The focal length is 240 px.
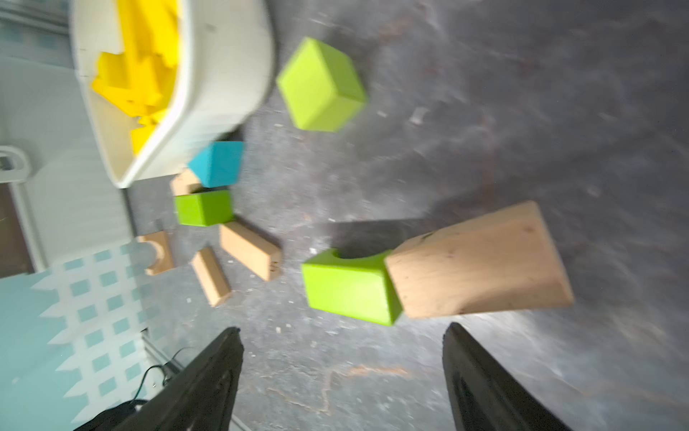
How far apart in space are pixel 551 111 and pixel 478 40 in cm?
3.9

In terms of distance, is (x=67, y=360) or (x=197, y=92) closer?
(x=197, y=92)

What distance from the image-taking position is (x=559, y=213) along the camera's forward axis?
0.096 meters

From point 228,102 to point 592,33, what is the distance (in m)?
0.177

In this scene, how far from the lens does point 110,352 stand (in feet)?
1.989

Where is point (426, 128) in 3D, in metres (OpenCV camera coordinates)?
(0.044, -0.037, 0.120)

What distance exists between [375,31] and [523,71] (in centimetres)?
7.2

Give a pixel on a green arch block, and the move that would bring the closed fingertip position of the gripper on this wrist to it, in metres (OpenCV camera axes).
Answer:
(346, 287), offset (0.004, -0.010, 0.039)

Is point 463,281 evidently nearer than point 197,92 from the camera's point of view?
Yes

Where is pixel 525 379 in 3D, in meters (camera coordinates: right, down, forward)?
(0.088, 0.075, 0.113)

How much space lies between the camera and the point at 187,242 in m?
0.332

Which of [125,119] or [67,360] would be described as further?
[67,360]

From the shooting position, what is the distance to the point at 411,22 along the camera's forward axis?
0.377 feet

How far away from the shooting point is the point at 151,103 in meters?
0.213

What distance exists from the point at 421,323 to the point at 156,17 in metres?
0.291

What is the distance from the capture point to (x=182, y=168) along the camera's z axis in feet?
0.825

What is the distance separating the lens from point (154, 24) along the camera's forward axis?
201 mm

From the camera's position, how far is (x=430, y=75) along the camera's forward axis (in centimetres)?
11.4
